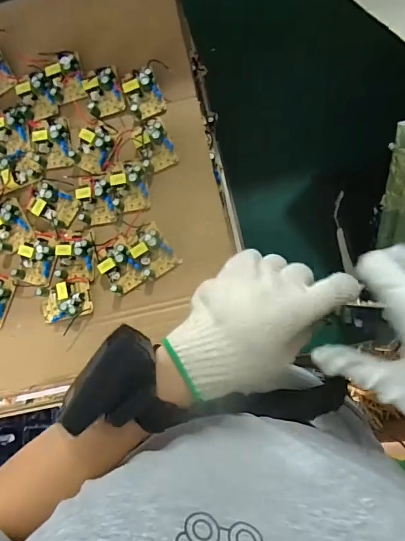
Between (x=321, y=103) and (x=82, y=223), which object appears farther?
(x=321, y=103)

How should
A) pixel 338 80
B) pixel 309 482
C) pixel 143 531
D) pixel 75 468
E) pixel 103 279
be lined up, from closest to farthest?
pixel 143 531 < pixel 309 482 < pixel 75 468 < pixel 103 279 < pixel 338 80

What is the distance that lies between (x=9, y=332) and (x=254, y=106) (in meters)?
0.387

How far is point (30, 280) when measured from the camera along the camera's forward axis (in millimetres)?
394

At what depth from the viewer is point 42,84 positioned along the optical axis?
40.3 centimetres

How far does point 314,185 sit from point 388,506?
14.41 inches

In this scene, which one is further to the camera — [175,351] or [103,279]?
[103,279]

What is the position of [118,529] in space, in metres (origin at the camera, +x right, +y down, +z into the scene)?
(-0.038, 0.118, 0.177)

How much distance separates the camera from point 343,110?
1.561 feet

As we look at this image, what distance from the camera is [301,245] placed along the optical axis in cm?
49.0

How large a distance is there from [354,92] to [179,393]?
407 millimetres

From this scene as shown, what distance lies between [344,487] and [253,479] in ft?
0.163

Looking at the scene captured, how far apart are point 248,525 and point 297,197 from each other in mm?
381

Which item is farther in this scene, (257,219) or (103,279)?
(257,219)

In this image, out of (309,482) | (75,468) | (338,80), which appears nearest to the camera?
(309,482)

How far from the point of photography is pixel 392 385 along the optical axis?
23.3 centimetres

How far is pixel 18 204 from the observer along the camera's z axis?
1.330 ft

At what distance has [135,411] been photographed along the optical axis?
0.254 meters

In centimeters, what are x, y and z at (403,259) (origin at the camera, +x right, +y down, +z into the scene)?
(11.8, -0.6, 22.8)

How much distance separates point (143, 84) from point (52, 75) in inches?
3.83

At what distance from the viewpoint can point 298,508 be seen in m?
0.200

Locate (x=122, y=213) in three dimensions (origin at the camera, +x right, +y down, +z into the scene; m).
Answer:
(-0.081, -0.058, 0.393)

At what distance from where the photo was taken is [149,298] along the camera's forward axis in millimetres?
388
